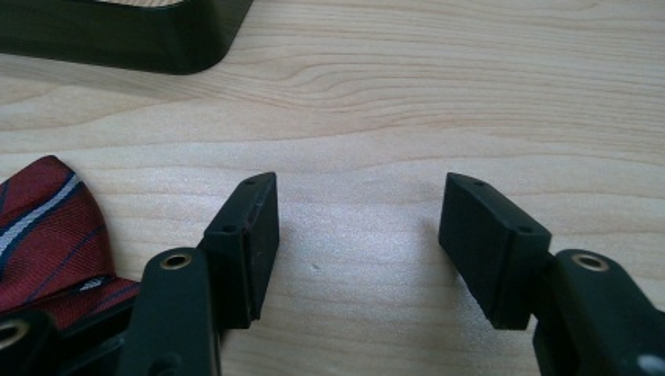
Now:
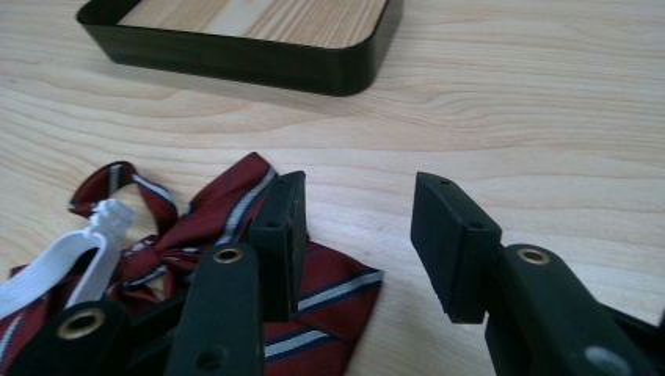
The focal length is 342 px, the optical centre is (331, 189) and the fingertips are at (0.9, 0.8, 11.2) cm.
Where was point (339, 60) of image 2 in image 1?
[174, 23]
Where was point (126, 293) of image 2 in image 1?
out of view
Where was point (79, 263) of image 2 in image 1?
out of view
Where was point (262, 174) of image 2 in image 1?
[59, 185]
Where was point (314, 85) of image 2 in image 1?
[148, 60]
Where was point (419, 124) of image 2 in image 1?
[280, 105]
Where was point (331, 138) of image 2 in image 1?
[167, 130]
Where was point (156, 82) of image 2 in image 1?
out of view
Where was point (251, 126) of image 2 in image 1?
[55, 118]
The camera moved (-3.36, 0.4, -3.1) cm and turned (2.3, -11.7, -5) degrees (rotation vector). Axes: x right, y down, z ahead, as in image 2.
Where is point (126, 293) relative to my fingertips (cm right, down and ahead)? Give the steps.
Same point in image 1: out of view, so can't triangulate
Depth ≈ 13.0 cm
Right of the camera = (x − centre x) × depth / focal length = (126 − 331) × 13.0 / 342 = -7.8 cm
Down from the camera = (y − centre y) × depth / focal length = (293 − 189) × 13.0 / 342 = 4.0 cm
Offset = (right, down, depth) − fingertips = (-7.8, 4.0, 13.0) − (0.9, 0.8, 11.2) = (-8.7, 3.2, 1.8) cm
Would the fingertips close on that exact spot? no
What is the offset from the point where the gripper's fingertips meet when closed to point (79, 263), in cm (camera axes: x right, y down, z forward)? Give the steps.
Same point in image 1: out of view, so can't triangulate
Depth ≈ 14.0 cm
Right of the camera = (x − centre x) × depth / focal length = (79 − 331) × 14.0 / 342 = -10.3 cm
Down from the camera = (y − centre y) × depth / focal length = (263 − 189) × 14.0 / 342 = 3.0 cm
Offset = (right, down, depth) − fingertips = (-10.3, 3.0, 14.0) − (0.9, 0.8, 11.2) = (-11.2, 2.2, 2.8) cm
Would the fingertips close on that exact spot? no
